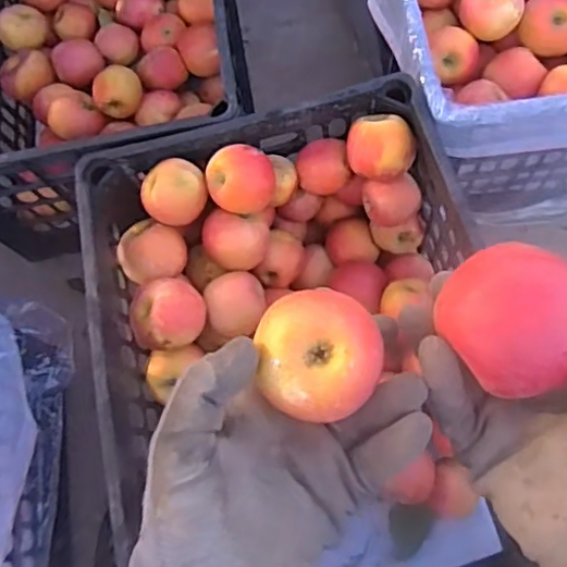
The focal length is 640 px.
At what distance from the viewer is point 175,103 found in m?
0.811

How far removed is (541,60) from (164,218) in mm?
450

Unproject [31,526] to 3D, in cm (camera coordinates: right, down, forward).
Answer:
(-25.4, 23.5, 71.4)

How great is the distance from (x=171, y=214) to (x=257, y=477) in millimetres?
360

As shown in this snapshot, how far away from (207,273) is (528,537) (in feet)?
1.437

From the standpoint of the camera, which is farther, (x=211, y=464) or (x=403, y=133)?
(x=403, y=133)

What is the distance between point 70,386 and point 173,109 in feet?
1.173

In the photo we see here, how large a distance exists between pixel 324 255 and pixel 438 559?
33.7 centimetres

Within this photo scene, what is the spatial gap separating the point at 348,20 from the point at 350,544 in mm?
711

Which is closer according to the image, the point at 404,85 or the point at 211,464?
the point at 211,464

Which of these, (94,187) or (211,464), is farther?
(94,187)

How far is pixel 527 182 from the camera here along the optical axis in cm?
79.1

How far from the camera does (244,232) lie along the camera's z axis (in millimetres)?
634

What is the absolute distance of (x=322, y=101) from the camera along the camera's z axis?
0.609 m

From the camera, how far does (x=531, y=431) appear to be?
316 millimetres

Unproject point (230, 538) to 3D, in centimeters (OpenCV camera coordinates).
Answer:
(-2.1, 10.3, 29.3)

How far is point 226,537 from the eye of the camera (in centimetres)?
29.2

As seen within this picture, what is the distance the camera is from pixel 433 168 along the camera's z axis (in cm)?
60.1

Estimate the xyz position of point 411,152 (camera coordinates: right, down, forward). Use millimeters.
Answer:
(130, -136, 624)

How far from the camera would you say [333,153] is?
0.650 metres

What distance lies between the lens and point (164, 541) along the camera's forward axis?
0.289 meters
